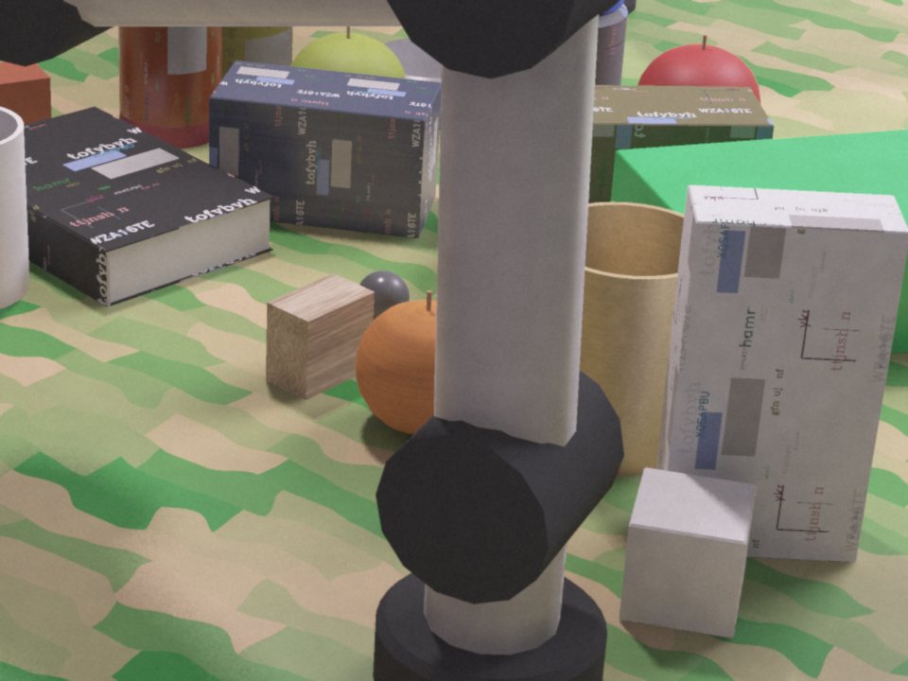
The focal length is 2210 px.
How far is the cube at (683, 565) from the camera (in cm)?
99.0
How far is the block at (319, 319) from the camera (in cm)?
117.2
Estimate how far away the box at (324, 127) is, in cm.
136.0
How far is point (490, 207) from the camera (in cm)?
80.1
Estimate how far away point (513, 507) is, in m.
0.837
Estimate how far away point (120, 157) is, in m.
1.314
